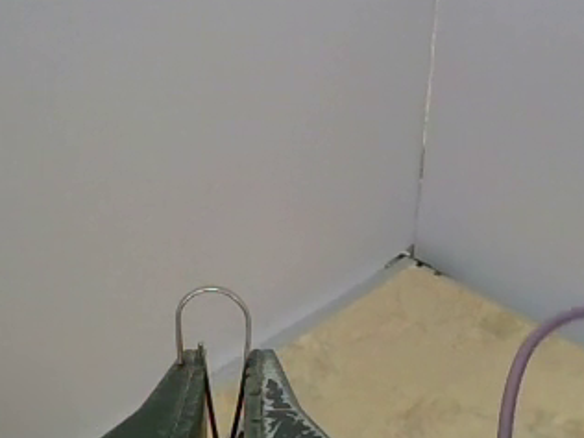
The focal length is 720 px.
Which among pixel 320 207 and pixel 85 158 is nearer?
pixel 85 158

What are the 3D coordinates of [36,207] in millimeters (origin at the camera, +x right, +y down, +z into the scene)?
(-205, -9, 568)

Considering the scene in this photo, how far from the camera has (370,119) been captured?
830 mm

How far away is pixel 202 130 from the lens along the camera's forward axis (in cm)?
65.9

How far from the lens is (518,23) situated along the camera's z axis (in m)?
0.77

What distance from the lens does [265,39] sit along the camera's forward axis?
0.67m

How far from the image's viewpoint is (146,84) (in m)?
0.60

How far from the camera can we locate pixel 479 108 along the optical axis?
2.775 feet

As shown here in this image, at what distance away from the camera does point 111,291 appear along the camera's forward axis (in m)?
0.65

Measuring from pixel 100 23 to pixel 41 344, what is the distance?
278 mm

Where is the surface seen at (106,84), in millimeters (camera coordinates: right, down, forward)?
(-148, -107, 572)

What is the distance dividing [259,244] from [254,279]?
0.04 m

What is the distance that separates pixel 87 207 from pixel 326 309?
36.0cm

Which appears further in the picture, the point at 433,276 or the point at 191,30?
the point at 433,276

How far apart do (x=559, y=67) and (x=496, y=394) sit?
34.4cm

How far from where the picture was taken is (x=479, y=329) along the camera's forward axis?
830mm

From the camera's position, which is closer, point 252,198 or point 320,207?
point 252,198
